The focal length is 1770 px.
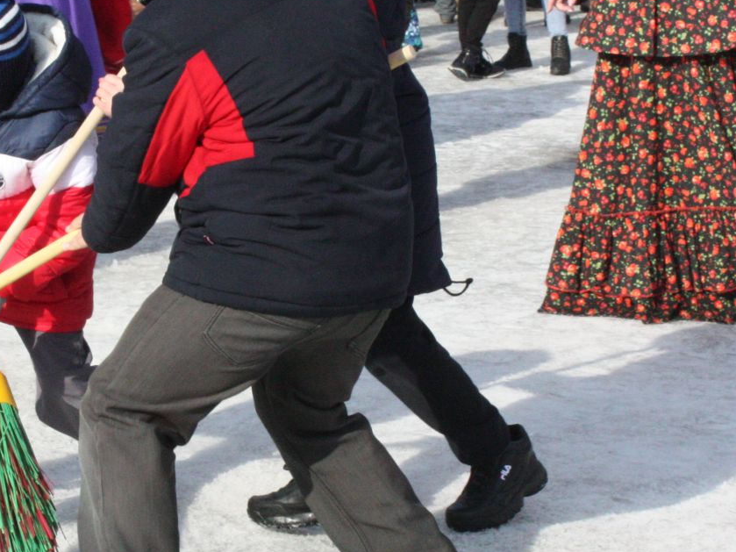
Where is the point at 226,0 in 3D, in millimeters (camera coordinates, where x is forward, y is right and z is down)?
(3187, -254, -498)

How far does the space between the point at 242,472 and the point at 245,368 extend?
1.44m

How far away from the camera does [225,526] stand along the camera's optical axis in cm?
433

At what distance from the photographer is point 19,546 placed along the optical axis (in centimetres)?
373

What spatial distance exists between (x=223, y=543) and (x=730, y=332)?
238cm

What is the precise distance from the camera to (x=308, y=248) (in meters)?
3.22

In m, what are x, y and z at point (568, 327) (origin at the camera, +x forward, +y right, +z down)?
(6.04, 0.67, 0.17)

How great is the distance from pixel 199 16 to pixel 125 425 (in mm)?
782

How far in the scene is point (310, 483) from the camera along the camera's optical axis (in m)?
3.67

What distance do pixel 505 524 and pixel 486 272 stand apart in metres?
2.52

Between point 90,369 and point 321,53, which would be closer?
point 321,53

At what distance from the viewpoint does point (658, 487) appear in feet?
15.0

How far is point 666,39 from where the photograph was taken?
594cm

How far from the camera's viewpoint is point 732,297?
6.04 metres

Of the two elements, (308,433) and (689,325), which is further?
(689,325)

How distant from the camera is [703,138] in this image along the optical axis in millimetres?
5963

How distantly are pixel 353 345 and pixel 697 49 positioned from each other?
280 cm

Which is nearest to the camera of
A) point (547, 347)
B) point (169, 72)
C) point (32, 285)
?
point (169, 72)

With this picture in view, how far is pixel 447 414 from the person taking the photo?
4.22 m

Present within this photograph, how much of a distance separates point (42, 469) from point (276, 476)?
613 millimetres

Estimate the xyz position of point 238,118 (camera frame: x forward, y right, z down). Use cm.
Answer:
(317, -23, -28)

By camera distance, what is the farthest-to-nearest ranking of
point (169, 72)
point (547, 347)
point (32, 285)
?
point (547, 347) > point (32, 285) > point (169, 72)

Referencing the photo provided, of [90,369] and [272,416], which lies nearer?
[272,416]
